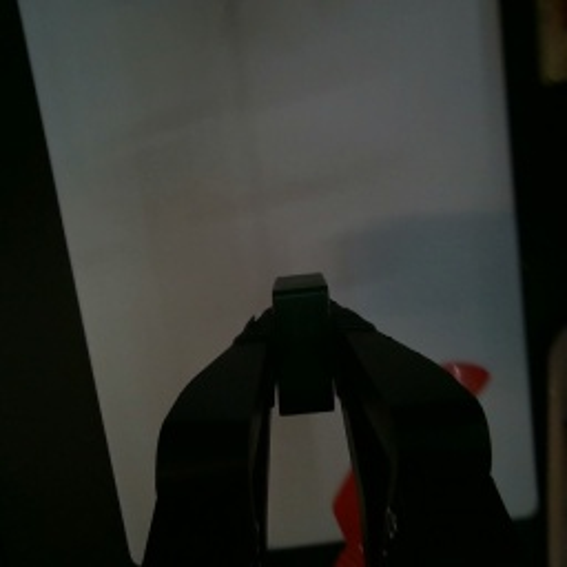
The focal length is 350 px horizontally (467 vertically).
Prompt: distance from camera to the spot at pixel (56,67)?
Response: about 8.3in

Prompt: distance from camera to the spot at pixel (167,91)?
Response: about 8.0in

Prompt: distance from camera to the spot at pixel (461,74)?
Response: about 7.3in

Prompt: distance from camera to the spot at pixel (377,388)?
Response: about 3.3in

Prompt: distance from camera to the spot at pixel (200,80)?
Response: about 7.9in

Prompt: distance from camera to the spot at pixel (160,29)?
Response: about 7.9in

